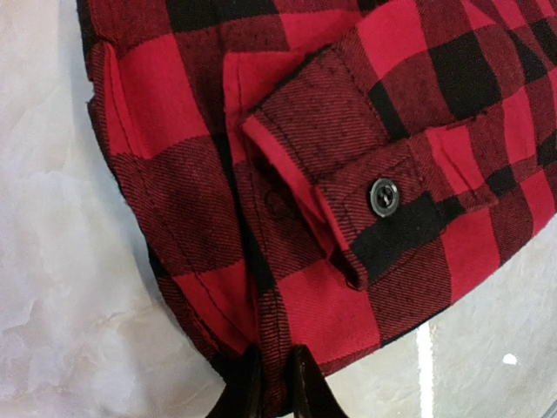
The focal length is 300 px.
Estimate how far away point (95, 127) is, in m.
0.079
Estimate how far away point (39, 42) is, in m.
0.083
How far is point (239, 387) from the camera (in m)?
0.066
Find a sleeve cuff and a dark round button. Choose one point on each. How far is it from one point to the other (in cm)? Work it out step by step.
Sleeve cuff: at (348, 174), depth ≈ 8.3 cm
Dark round button: at (383, 195), depth ≈ 8.6 cm
Offset across the image ≈ 1.3 cm
Depth offset = 8.6 − 8.3 = 0.3 cm
Total distance = √(offset across the image² + depth offset²) = √(1.3² + 0.3²) = 1.3 cm
